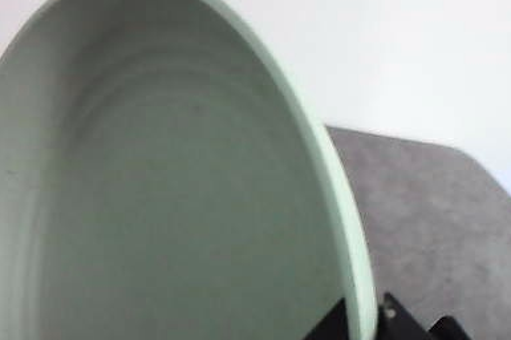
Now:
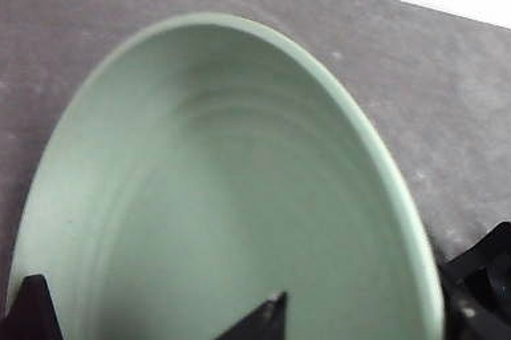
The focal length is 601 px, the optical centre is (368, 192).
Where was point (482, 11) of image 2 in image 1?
[388, 126]
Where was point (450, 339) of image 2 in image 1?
on the gripper
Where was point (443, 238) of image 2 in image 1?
out of view
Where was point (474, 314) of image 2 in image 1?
on the gripper
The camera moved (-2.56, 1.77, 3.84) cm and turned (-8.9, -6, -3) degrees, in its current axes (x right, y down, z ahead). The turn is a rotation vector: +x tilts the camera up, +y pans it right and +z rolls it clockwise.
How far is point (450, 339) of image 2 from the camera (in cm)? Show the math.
Same point in image 1: it moves with the camera, so can't triangulate
Depth ≈ 12.5 cm
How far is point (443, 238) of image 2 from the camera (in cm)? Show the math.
Same point in image 1: out of view, so can't triangulate
Depth ≈ 48.2 cm
